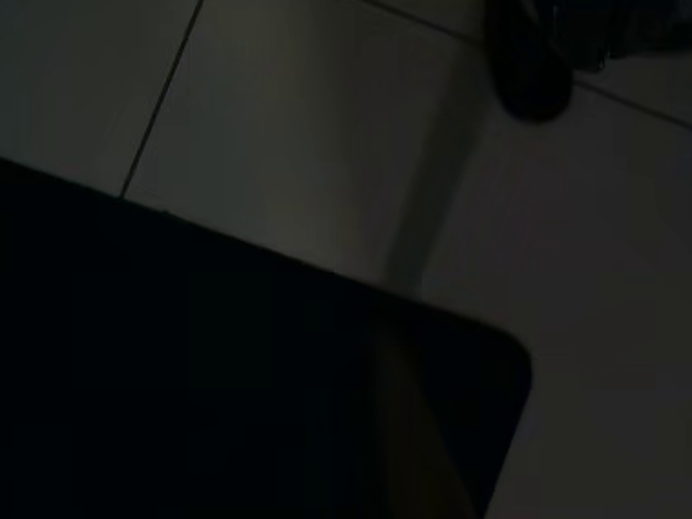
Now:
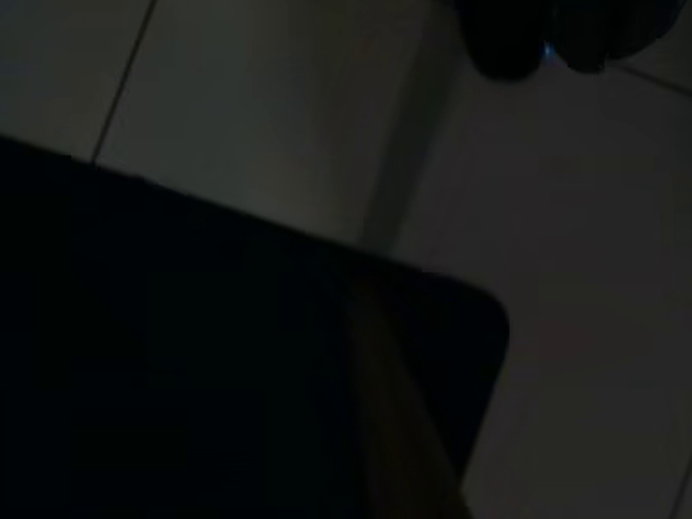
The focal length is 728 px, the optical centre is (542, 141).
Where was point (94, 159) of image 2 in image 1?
[122, 194]
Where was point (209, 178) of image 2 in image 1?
[235, 215]
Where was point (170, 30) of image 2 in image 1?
[201, 67]
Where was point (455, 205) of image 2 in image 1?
[480, 246]
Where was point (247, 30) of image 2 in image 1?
[277, 68]
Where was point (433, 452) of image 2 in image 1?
[464, 509]
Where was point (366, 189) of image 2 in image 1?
[391, 228]
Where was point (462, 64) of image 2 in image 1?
[490, 105]
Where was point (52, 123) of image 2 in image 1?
[82, 157]
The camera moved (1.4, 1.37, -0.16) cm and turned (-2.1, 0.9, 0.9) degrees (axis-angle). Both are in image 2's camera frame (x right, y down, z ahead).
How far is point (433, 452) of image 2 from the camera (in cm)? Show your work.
Match in image 1: (464, 509)
Lens distortion: small
With the camera's turn undone = (464, 509) rotated by (2.1, -0.9, -0.9) degrees = (459, 478)
Shift in x = 459 - 433 = 26 px
Pixels from centre = 459 - 542 = -83 px
Depth = (focal length * move right - pixels from centre * move ahead) / shift = (728 * 1.4 - (-83) * (-0.16)) / 26 = (1019.2 - 13.28) / 26 = 1005.92 / 26 = 38.7 cm
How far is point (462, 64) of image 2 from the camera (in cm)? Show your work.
Match in image 1: (490, 105)
Lens distortion: small
With the camera's turn undone = (490, 105) rotated by (2.1, -0.9, -0.9) degrees = (478, 79)
Shift in x = 478 - 462 = 16 px
Pixels from centre = 478 - 542 = -64 px
Depth = (focal length * move right - pixels from centre * move ahead) / shift = (728 * 1.4 - (-64) * (-0.16)) / 16 = (1019.2 - 10.24) / 16 = 1008.96 / 16 = 63.1 cm
